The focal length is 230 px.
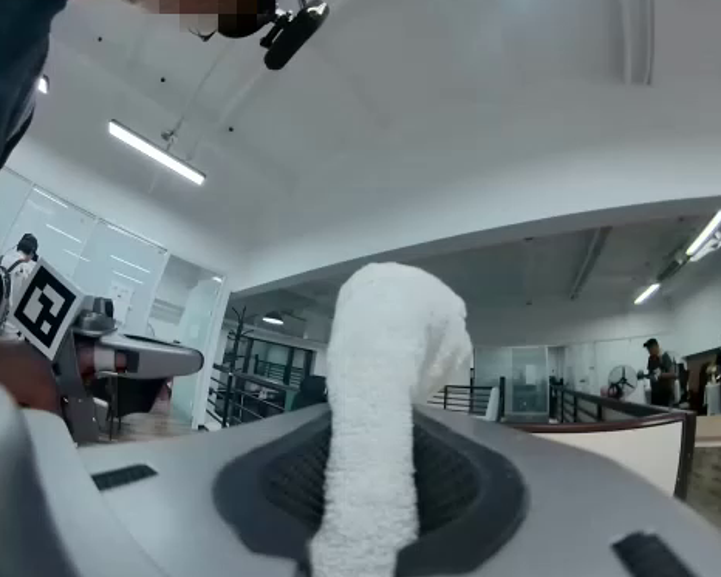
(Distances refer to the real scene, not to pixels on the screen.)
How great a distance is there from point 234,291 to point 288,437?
3779 millimetres

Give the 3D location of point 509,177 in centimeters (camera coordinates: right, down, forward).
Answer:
(103.4, -78.2, 134.5)

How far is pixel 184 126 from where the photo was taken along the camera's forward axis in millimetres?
2146

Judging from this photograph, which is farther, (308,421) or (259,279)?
(259,279)

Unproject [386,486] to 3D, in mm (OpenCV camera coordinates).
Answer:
(8, 73, 71)

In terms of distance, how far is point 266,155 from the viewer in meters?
2.57

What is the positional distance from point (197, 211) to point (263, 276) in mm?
1648

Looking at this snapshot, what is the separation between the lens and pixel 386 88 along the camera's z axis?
1.76 m

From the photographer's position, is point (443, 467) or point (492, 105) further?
point (492, 105)

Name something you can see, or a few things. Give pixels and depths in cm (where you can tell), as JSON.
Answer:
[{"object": "white terry cloth", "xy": [381, 402], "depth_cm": 9.0}, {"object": "light strip", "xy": [155, 153]}]

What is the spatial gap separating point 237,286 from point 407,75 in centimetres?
340.2

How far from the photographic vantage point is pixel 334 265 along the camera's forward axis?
2.13m

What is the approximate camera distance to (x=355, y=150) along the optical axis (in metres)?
2.42

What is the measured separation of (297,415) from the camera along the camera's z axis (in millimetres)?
86

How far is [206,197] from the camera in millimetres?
3021

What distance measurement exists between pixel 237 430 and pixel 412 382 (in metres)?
0.07

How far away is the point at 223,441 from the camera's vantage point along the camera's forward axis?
0.192 ft
